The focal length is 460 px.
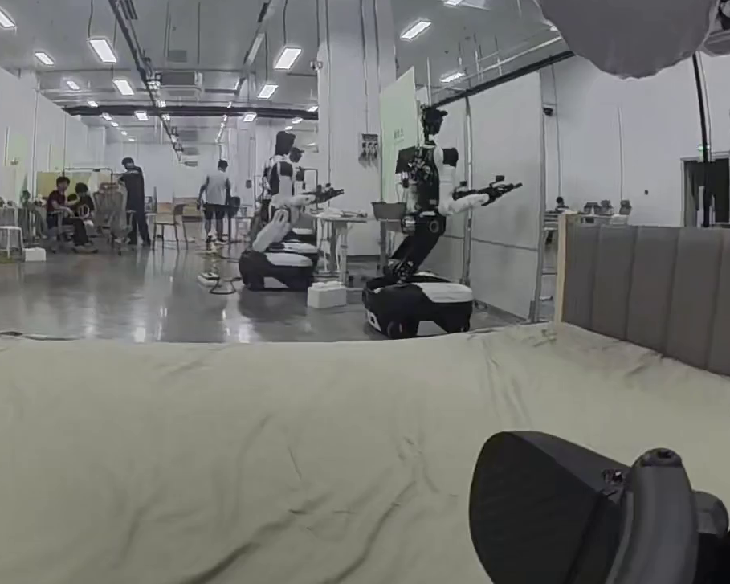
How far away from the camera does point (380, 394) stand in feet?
3.246

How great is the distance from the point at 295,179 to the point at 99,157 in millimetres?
4884

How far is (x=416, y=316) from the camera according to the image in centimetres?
297.1

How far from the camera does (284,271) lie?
4.294m

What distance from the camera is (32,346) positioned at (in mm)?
967

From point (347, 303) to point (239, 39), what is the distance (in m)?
6.749

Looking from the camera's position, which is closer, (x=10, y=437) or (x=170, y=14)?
(x=10, y=437)

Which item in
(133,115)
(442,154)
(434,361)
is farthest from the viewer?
(133,115)

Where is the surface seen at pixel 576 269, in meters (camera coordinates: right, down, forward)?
(0.759, -0.052, 1.559)

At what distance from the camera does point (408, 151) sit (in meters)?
3.045

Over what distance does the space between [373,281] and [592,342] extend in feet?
6.469

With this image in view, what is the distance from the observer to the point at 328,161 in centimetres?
650.8

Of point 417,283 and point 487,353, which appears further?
point 417,283

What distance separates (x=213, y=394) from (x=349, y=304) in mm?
3131

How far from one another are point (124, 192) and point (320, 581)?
290.51 inches

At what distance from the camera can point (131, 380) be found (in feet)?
2.950

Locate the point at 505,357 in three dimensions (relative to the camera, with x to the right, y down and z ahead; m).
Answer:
(0.396, 0.185, 1.261)

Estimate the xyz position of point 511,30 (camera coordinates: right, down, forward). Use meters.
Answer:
(3.624, -5.454, 8.863)

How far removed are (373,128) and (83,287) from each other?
181.42 inches

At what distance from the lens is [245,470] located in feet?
2.097

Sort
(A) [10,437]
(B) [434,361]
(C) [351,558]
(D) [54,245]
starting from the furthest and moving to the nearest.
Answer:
(D) [54,245], (B) [434,361], (A) [10,437], (C) [351,558]

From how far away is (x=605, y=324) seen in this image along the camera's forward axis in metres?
1.424

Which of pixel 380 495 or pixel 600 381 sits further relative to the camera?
pixel 600 381
